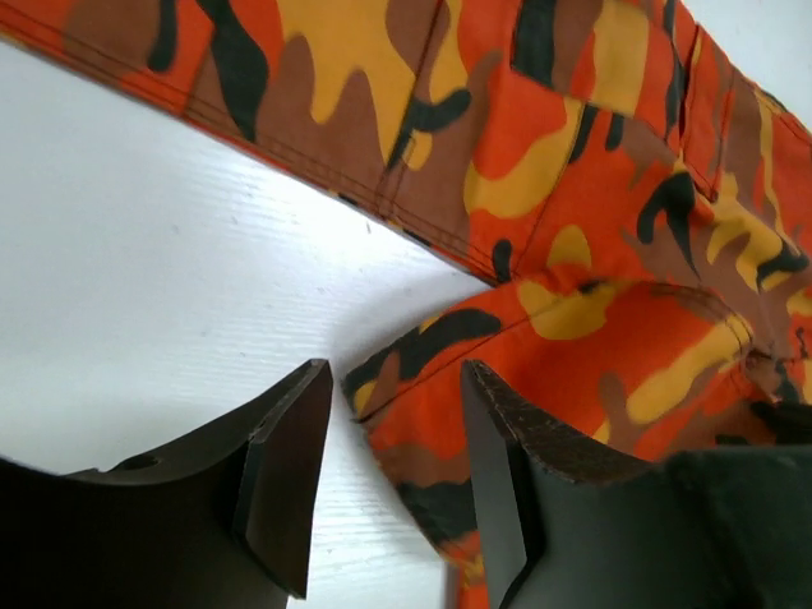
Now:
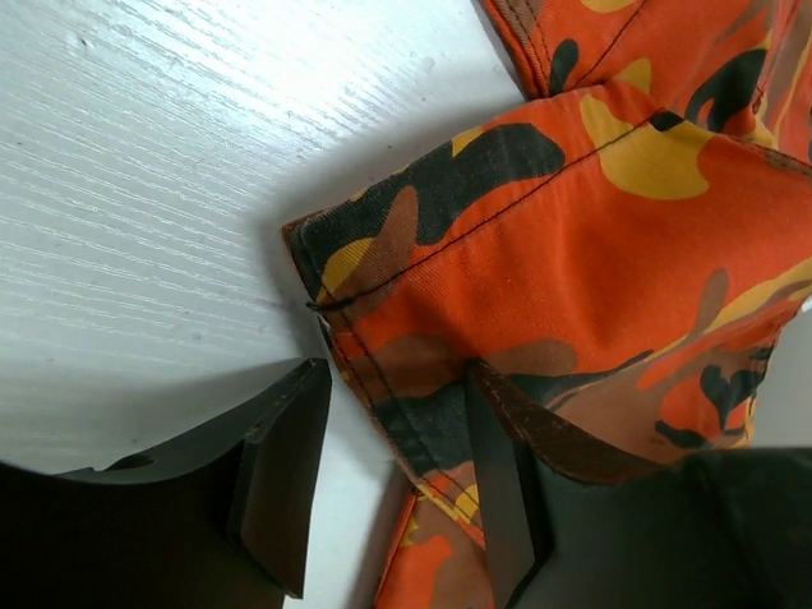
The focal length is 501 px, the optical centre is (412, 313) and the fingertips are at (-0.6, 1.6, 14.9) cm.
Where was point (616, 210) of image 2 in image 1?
[541, 352]
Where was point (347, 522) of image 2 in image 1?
[410, 602]
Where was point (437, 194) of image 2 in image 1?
[411, 354]
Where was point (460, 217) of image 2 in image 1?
[426, 366]
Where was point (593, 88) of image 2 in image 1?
[532, 275]
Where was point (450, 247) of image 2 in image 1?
[421, 383]
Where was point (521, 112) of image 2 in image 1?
[470, 300]
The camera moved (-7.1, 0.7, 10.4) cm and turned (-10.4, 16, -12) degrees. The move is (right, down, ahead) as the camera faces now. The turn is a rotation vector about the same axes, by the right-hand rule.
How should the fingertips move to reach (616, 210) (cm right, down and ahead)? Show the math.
In image 1: (541, 352)
Lens distortion: small
Without the rotation = (541, 352) rotated by (10.4, -16, 12) degrees = (398, 272)
Disparity in x = 398 - 616 = -218 px
Pixels from centre = 398 - 412 = -14 px
Depth = (focal length * move right - pixels from centre * move ahead) / disparity = (501 * (-7.1) - (-14) * 10.4) / (-218) = (-3557.1 - (-145.6)) / (-218) = -3411.5 / (-218) = 15.6 cm
Right of the camera = (x - centre x) * depth / focal length = (616 - 412) * 15.6 / 501 = 6.4 cm
Down from the camera = (y - centre y) * depth / focal length = (210 - 313) * 15.6 / 501 = -3.2 cm
From the fingertips = (right, down, depth) - fingertips = (6.4, -3.2, 15.6) - (-0.6, 1.6, 14.9) = (7.0, -4.8, 0.7) cm
Between the fingers? no
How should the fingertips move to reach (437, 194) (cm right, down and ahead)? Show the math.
In image 1: (411, 354)
Lens distortion: small
Without the rotation = (411, 354) rotated by (10.4, -16, 12) degrees = (269, 246)
Disparity in x = 269 - 437 = -168 px
Pixels from centre = 269 - 412 = -143 px
Depth = (focal length * move right - pixels from centre * move ahead) / disparity = (501 * (-7.1) - (-143) * 10.4) / (-168) = (-3557.1 - (-1487.2)) / (-168) = -2069.9 / (-168) = 12.3 cm
Right of the camera = (x - centre x) * depth / focal length = (437 - 412) * 12.3 / 501 = 0.6 cm
Down from the camera = (y - centre y) * depth / focal length = (194 - 313) * 12.3 / 501 = -2.9 cm
From the fingertips = (right, down, depth) - fingertips = (0.6, -2.9, 12.3) - (-0.6, 1.6, 14.9) = (1.2, -4.5, -2.6) cm
Between the fingers? no
